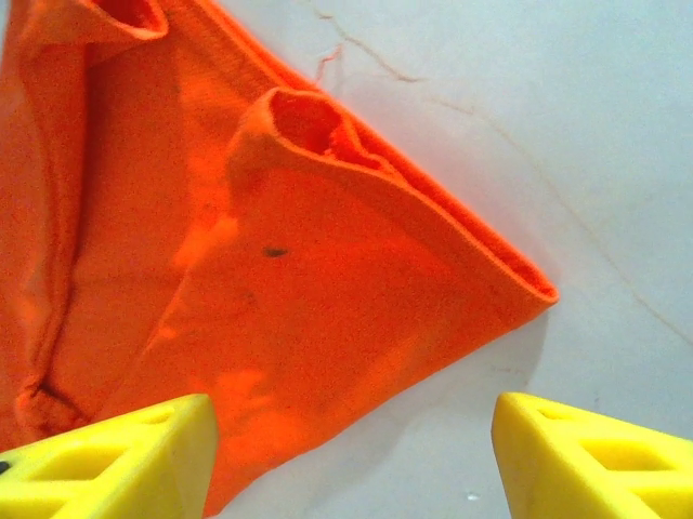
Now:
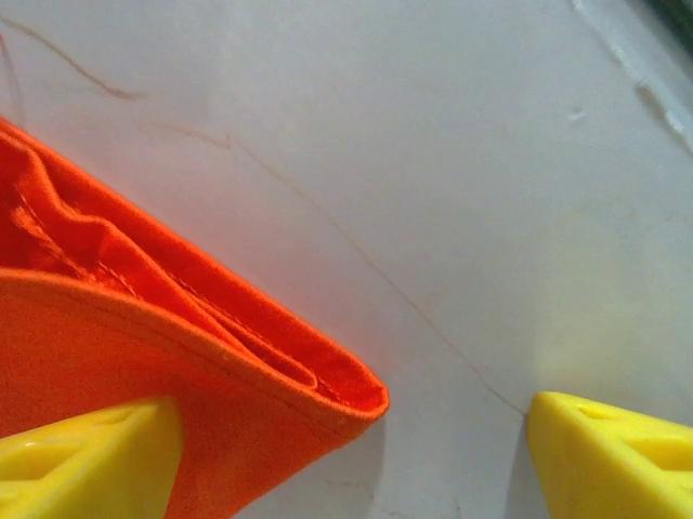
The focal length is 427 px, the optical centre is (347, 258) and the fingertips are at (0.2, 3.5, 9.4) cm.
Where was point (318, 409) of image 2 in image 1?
[511, 287]
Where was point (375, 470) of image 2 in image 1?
[533, 361]
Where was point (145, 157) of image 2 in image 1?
[412, 119]
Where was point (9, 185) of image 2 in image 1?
[329, 133]
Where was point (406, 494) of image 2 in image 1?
[555, 383]
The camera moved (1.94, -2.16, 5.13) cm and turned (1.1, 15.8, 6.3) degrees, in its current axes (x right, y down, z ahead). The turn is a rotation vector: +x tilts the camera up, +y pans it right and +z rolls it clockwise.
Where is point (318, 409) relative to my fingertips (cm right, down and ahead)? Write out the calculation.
In image 1: (511, 287)
Lens distortion: small
With the camera's turn undone = (511, 287) rotated by (-1.1, -15.8, -6.3) degrees = (389, 282)
Disparity in y = 282 − 409 = -127 px
Pixels from centre = 282 − 258 = 24 px
Depth = (focal length × move down − pixels from centre × move ahead) ÷ disparity = (427 × (-2.16) − 24 × 5.13) ÷ (-127) = (-922.32 − 123.12) ÷ (-127) = -1045.44 ÷ (-127) = 8.2 cm
Right of the camera = (x − centre x) × depth ÷ focal length = (318 − 347) × 8.2 ÷ 427 = -0.6 cm
Down from the camera = (y − centre y) × depth ÷ focal length = (409 − 258) × 8.2 ÷ 427 = 2.9 cm
From the fingertips = (right, down, depth) − fingertips = (-0.6, 2.9, 8.2) − (0.2, 3.5, 9.4) = (-0.8, -0.6, -1.2) cm
Would closing now pinch that exact spot? maybe
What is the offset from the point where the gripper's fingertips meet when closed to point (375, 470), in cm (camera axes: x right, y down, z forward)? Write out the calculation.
In image 1: (533, 361)
Lens distortion: small
With the camera's turn undone = (533, 361) rotated by (-1.1, -15.8, -6.3) degrees = (415, 348)
Disparity in y = 348 − 470 = -122 px
Pixels from centre = 348 − 258 = 90 px
Depth = (focal length × move down − pixels from centre × move ahead) ÷ disparity = (427 × (-2.16) − 90 × 5.13) ÷ (-122) = (-922.32 − 461.7) ÷ (-122) = -1384.02 ÷ (-122) = 11.3 cm
Right of the camera = (x − centre x) × depth ÷ focal length = (375 − 347) × 11.3 ÷ 427 = 0.7 cm
Down from the camera = (y − centre y) × depth ÷ focal length = (470 − 258) × 11.3 ÷ 427 = 5.6 cm
From the fingertips = (right, down, depth) − fingertips = (0.7, 5.6, 11.3) − (0.2, 3.5, 9.4) = (0.5, 2.1, 1.9) cm
Would closing now pinch that exact spot? no
